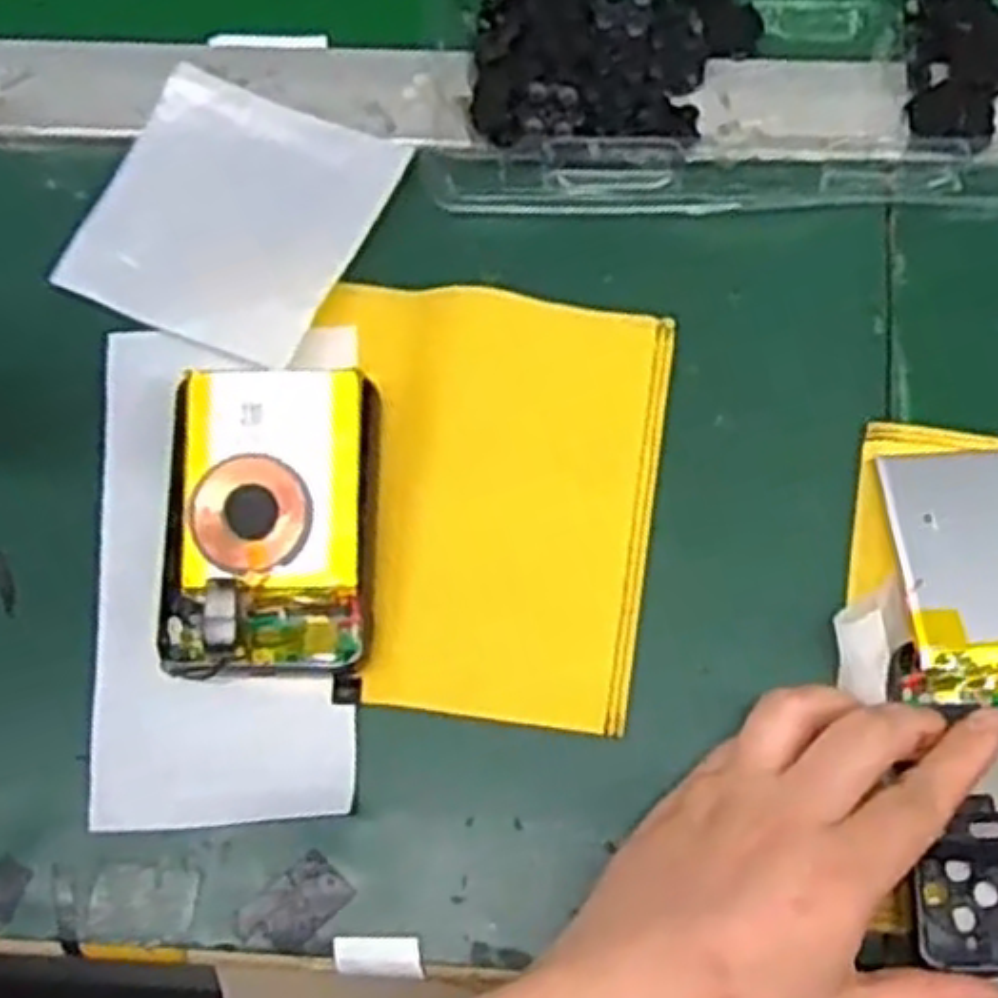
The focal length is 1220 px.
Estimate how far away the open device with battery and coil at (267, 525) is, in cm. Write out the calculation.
Endpoints: (267, 370), (267, 676)
True size ≈ 10.5 cm
Size in the image = 676 - 370 = 306 px
Distance from the camera = focal length · true size / size in the image = 1220 · 10.5 / 306 = 41.9 cm
